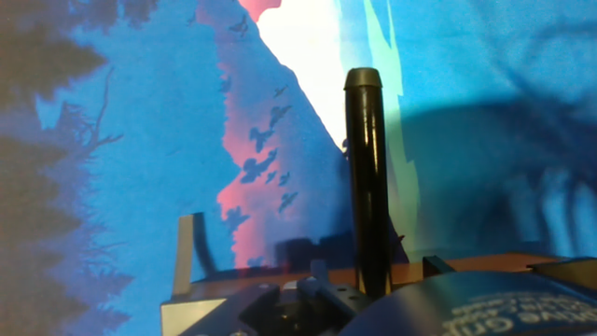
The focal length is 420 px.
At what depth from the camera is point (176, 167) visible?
28.5cm

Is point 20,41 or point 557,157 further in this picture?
point 557,157

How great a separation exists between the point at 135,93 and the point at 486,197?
10.15 inches

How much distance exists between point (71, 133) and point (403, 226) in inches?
9.18

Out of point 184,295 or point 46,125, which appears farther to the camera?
point 46,125

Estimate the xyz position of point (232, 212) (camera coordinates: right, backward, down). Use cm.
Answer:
(-4.9, -28.5, 2.9)

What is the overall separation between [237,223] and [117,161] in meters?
0.090

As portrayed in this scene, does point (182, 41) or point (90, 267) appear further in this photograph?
point (182, 41)

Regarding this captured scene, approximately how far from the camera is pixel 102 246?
274 mm

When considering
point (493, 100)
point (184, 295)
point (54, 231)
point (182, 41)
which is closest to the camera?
point (184, 295)

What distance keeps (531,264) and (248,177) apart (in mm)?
180

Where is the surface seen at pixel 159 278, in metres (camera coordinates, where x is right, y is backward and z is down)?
(-0.094, -0.276, 0.071)

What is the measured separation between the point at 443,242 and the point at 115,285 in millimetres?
223

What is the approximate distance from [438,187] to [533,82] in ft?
0.364

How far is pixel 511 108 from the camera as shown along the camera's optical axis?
1.042 ft

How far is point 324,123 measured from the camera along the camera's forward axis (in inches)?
11.79

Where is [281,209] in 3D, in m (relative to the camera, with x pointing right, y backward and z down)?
(-0.016, -0.289, 0.027)

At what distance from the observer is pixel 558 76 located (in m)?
0.325

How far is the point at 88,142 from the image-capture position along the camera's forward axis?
0.280 m

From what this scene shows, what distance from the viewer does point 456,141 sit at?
0.310 metres

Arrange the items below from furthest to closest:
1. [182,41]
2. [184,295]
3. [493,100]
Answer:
1. [493,100]
2. [182,41]
3. [184,295]

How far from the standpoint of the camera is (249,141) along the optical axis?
0.292 m

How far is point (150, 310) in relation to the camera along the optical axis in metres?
0.273
